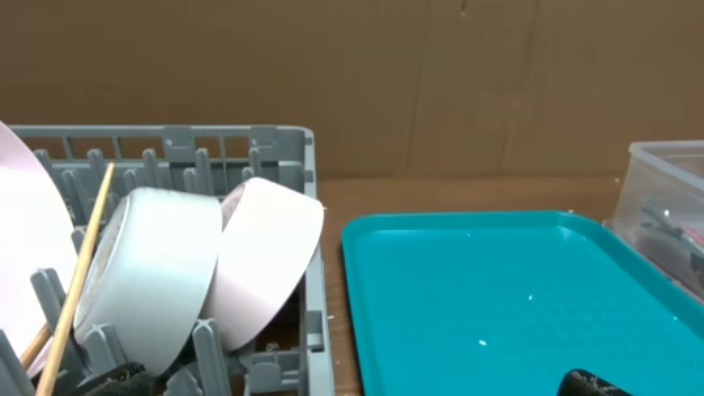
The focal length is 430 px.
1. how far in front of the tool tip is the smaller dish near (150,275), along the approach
0.117 m
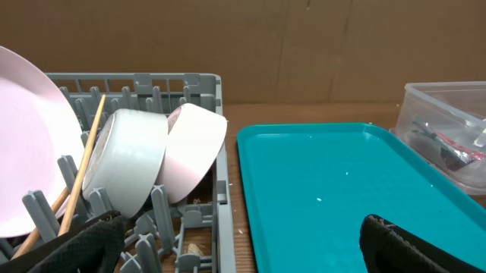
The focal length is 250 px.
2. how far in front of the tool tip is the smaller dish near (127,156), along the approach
0.119 m
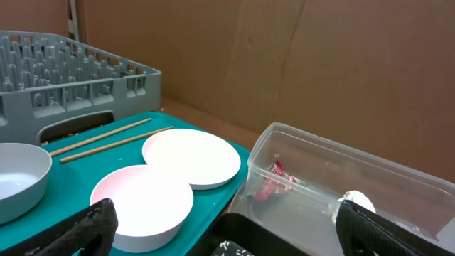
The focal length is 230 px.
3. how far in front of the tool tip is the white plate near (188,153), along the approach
0.328 m
